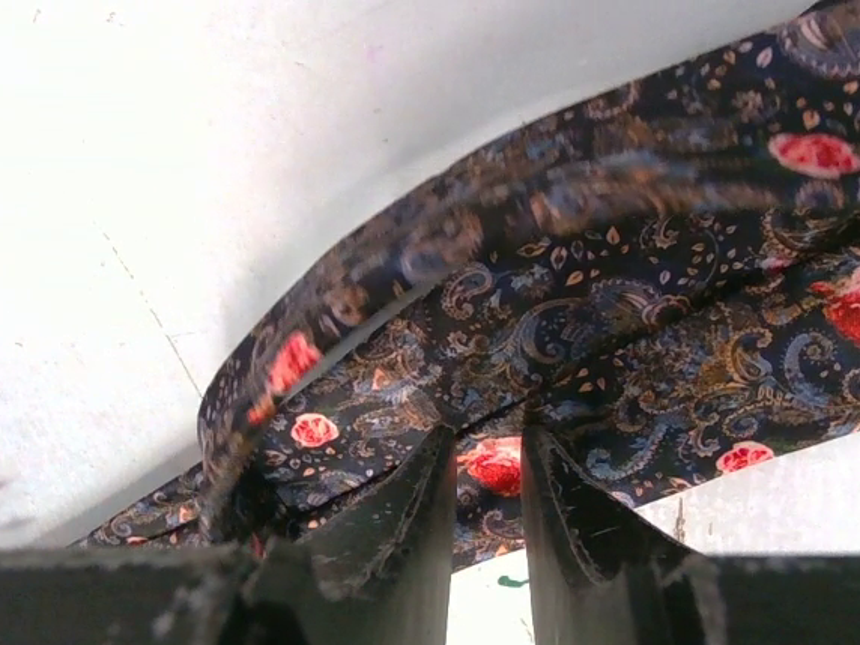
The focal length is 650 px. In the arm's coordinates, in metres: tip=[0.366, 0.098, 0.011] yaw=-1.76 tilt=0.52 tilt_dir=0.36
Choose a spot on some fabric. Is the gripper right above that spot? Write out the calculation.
Fabric: at (782, 244)
Where the gripper would land: (487, 438)
Error right in the picture ≈ 0.056 m
Error up in the picture ≈ 0.049 m
Picture right, in the arm's axes = (cos(yaw), sin(yaw)) = (cos(-1.76), sin(-1.76)) = (-0.188, -0.982)
Picture up, in the arm's axes = (-sin(yaw), cos(yaw)) = (0.982, -0.188)
Move = error right · picture right + error up · picture up = 0.056 · (-0.188, -0.982) + 0.049 · (0.982, -0.188) = (0.038, -0.064) m
Target = tip + move = (0.366, 0.098) + (0.038, -0.064) = (0.404, 0.034) m
Length of the move = √(0.038² + (-0.064)²) = 0.074 m
Lined up (within 0.02 m)? 0.074 ≥ 0.02, so no
